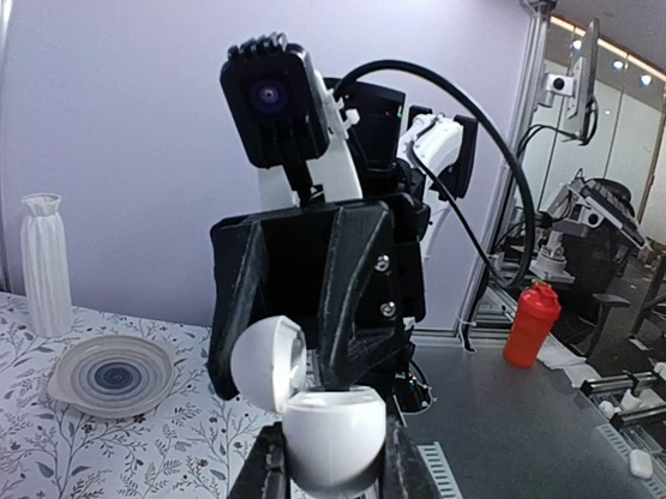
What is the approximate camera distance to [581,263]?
1.83 meters

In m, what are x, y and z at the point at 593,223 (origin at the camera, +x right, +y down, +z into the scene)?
(0.559, -0.051, 0.756)

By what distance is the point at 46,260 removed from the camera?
541mm

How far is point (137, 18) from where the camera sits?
57.5 cm

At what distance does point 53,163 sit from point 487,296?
1112mm

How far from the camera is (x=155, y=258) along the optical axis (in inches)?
28.65

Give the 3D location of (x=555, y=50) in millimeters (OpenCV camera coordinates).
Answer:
(494, -437, 742)

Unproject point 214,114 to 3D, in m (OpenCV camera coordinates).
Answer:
(-0.203, -0.230, 0.653)

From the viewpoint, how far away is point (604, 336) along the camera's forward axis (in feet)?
8.58

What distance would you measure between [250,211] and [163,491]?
0.48 metres

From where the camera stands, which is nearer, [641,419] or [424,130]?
[424,130]

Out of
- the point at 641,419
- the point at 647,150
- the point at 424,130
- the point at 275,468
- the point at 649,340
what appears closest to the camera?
the point at 275,468

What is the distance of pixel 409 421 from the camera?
585mm

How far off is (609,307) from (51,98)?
7.007 feet

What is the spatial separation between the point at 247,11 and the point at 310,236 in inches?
23.29

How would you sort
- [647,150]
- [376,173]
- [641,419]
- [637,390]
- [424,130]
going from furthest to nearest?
[647,150], [637,390], [641,419], [424,130], [376,173]

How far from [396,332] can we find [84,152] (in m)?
0.71

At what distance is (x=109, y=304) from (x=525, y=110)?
909mm

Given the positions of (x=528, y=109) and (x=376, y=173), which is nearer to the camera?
(x=376, y=173)

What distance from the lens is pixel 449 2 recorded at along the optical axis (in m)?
0.63

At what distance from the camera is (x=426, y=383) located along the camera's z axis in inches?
26.49

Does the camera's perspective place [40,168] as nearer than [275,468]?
No

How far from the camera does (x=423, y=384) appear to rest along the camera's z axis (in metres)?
0.67
